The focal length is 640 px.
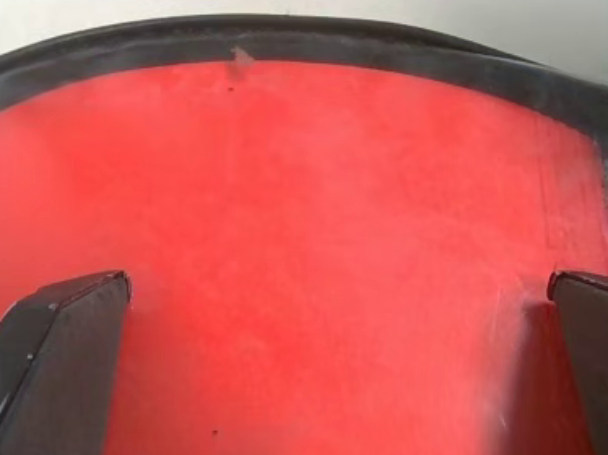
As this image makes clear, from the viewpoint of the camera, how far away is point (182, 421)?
97 millimetres

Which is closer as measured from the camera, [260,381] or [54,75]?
[260,381]

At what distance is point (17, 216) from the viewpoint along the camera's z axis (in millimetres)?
117

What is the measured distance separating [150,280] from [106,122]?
0.041 metres

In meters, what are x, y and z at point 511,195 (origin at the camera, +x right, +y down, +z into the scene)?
(0.039, -0.006, 0.122)

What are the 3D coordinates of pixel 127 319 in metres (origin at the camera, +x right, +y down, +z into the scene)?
(-0.029, 0.015, 0.105)

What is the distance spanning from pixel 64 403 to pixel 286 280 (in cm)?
4.7

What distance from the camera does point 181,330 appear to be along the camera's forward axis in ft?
0.345

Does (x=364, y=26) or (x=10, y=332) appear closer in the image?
(x=10, y=332)

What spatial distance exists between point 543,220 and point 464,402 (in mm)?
40

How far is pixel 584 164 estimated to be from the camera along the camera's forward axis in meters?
0.125

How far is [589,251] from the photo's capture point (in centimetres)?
11.4

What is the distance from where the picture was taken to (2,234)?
11.4 cm

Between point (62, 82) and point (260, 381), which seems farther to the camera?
point (62, 82)

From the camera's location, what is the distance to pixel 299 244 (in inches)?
4.55

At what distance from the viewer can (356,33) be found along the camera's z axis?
152 millimetres

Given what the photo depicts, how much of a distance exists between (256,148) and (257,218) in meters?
0.018

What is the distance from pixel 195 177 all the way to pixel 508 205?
2.34 inches

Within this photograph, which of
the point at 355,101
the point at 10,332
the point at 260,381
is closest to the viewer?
the point at 10,332

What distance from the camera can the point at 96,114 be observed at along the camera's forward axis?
0.134 metres

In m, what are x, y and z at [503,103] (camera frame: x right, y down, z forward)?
(0.042, -0.026, 0.136)

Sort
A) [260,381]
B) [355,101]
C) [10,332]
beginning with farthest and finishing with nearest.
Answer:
[355,101]
[260,381]
[10,332]
